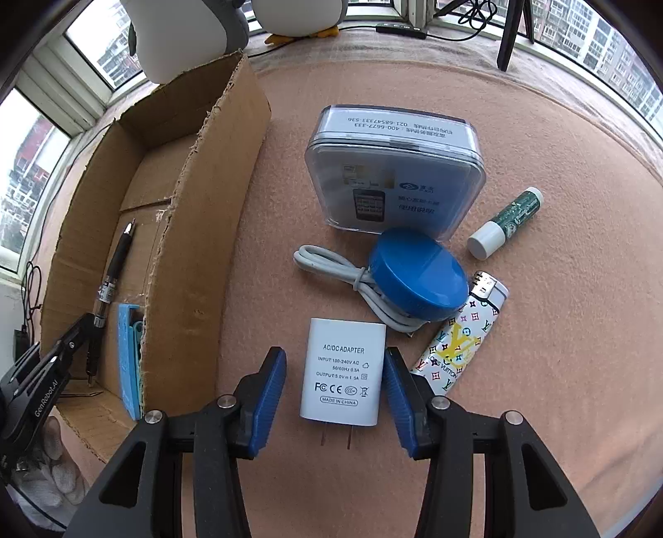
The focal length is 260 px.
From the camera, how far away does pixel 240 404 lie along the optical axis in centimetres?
7.5

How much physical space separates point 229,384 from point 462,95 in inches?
11.50

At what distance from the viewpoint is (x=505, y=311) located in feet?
0.395

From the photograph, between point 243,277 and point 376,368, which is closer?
point 376,368

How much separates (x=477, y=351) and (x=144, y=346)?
15.3 cm

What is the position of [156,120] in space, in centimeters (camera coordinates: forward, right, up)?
(16.1, -16.7, 15.8)

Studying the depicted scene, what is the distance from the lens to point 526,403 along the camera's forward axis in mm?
106

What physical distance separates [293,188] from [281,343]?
96 mm

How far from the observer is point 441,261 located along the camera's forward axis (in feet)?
0.377

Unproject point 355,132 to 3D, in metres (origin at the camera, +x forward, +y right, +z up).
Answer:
(0.080, 0.008, 0.055)

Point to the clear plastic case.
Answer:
[394,165]

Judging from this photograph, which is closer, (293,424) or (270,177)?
(293,424)

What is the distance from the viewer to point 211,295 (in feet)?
0.400

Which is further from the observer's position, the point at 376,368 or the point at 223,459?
the point at 376,368

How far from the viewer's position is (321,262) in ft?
0.403

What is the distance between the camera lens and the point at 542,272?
4.77 inches

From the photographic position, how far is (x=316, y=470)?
115mm

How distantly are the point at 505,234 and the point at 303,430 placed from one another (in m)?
0.155
